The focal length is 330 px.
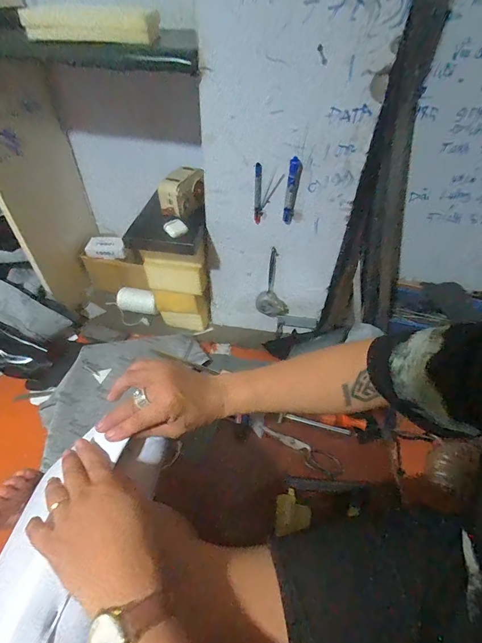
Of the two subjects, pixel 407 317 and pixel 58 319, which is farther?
pixel 407 317

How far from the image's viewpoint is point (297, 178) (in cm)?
66.3

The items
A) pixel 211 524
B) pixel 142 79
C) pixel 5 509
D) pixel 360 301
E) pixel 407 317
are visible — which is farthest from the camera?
pixel 407 317

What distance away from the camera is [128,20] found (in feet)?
1.798

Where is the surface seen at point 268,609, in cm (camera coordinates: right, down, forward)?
(2.8, 29.2, 33.7)

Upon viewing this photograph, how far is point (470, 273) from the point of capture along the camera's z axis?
1.004 meters

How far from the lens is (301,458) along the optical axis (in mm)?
741

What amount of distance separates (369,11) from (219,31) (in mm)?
228

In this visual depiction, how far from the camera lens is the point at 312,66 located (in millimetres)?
546

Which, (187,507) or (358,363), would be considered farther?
(187,507)

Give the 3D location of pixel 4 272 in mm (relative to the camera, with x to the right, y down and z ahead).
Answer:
(-664, -136, 929)

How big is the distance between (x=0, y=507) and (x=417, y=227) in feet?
3.609

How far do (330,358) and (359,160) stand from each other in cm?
43.9

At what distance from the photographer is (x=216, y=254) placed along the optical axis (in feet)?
2.737

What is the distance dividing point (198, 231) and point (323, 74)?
1.280ft

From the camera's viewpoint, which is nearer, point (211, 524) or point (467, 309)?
point (211, 524)

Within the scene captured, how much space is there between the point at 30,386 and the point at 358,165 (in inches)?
36.96

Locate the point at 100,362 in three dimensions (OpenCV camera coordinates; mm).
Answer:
(-360, 106, 852)

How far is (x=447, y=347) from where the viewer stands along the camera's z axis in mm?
325

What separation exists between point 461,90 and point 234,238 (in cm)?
62.1

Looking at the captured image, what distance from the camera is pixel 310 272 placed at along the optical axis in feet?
2.734

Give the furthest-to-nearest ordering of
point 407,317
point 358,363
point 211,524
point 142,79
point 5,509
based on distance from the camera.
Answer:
point 407,317
point 211,524
point 142,79
point 5,509
point 358,363

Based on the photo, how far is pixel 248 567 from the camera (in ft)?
1.213
